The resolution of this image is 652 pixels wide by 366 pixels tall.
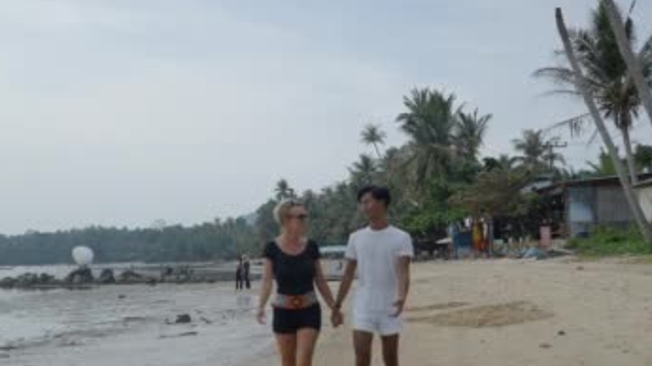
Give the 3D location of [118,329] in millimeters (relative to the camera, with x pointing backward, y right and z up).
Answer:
(-16013, -4592, -3252)

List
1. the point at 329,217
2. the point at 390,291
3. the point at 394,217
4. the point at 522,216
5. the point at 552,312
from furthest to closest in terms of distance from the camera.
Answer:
1. the point at 329,217
2. the point at 394,217
3. the point at 522,216
4. the point at 552,312
5. the point at 390,291

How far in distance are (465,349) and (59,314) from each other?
18963 mm

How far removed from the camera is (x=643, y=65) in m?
27.4

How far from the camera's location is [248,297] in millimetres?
26870

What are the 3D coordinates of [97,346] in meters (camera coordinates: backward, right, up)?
(-12.54, -3.95, -2.84)

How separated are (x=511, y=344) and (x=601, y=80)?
2220 cm

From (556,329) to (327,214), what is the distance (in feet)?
193

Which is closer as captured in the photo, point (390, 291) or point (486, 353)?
point (390, 291)

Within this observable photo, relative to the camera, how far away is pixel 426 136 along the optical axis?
143 ft

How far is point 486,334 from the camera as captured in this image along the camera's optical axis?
8179 millimetres

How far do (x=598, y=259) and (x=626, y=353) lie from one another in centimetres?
1545

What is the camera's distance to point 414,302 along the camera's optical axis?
14164mm

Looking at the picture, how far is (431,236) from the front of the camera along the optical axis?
44.9m

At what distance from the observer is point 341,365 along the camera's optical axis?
7.45m

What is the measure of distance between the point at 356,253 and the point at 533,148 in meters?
53.1

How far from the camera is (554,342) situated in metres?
7.03

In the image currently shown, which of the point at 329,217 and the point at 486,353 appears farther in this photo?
the point at 329,217

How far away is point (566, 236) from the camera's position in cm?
3469

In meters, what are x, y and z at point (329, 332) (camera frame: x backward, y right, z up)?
(-10.93, 0.07, -2.31)

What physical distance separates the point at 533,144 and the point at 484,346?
50337 millimetres

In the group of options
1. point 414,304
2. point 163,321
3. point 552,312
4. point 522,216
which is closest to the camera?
point 552,312

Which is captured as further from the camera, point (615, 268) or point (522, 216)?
point (522, 216)
